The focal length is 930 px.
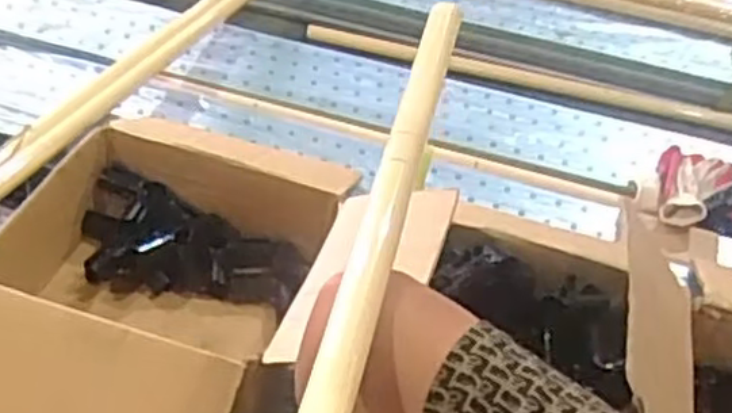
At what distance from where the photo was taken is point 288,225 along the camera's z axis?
1.110m

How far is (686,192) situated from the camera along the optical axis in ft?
4.234

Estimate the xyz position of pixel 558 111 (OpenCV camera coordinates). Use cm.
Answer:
(29.7, -14.7, 145.3)

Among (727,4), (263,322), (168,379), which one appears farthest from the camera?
(727,4)

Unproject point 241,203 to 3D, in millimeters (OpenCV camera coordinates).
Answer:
(-152, -3, 1120)

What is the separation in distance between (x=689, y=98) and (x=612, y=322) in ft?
2.299

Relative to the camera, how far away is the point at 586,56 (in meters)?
1.610

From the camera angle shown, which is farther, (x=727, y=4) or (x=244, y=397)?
(x=727, y=4)

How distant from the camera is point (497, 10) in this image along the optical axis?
1.645 m

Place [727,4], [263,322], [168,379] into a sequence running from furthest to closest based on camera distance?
[727,4] → [263,322] → [168,379]

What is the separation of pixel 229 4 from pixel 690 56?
78.8cm

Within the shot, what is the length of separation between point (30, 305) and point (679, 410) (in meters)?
0.709

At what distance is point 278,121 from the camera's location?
136.0cm

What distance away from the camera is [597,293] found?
103.2cm

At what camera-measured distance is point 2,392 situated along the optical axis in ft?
2.843

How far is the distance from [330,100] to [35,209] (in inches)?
19.31

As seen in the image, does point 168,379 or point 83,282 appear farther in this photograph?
point 83,282

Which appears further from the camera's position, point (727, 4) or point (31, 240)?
point (727, 4)

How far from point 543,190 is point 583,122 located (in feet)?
0.596

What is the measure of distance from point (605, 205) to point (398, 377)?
810 millimetres

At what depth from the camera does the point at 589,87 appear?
1.600 metres

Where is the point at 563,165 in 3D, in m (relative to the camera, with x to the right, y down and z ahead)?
(0.284, -0.059, 1.356)

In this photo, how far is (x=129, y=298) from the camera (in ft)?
3.513
